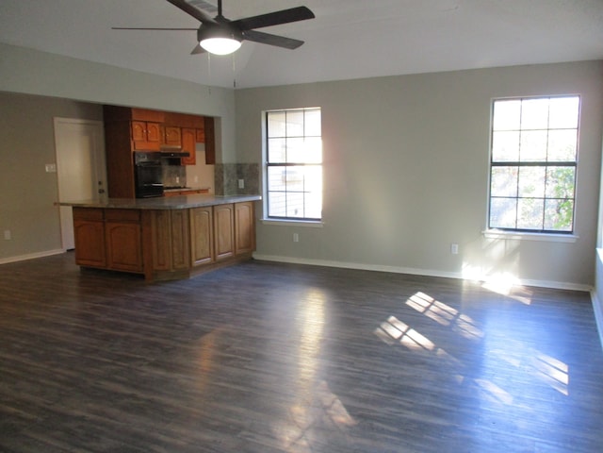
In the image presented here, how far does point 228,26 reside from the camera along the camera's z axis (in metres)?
3.12

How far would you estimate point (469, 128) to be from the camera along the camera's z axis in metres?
5.45

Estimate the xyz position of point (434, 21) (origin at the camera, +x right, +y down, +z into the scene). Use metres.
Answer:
(1.35, -2.07, 4.74)

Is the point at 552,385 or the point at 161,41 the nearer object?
the point at 552,385

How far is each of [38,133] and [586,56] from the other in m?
7.09

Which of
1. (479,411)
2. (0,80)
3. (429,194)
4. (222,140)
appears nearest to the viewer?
(479,411)

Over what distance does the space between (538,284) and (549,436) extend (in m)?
3.23

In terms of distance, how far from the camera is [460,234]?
18.4ft

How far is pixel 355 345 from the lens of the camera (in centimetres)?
357

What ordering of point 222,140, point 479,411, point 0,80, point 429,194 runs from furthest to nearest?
point 222,140 → point 429,194 → point 0,80 → point 479,411

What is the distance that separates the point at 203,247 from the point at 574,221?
427 cm

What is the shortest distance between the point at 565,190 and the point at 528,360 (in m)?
2.62

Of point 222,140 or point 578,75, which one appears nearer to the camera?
point 578,75

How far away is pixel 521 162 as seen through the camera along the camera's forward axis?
529 centimetres

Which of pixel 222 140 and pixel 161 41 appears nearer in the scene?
pixel 161 41

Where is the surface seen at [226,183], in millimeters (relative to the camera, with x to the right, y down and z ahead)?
(-1103, -632, 6914)

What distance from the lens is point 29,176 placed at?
22.3 ft

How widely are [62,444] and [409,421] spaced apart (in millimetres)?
1787

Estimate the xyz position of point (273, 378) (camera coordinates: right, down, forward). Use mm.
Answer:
(-180, 986, 3041)

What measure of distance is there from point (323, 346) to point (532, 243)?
3.03m

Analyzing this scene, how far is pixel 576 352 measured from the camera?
344cm

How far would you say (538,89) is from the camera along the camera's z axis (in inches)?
200

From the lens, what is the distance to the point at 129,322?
4.16 m
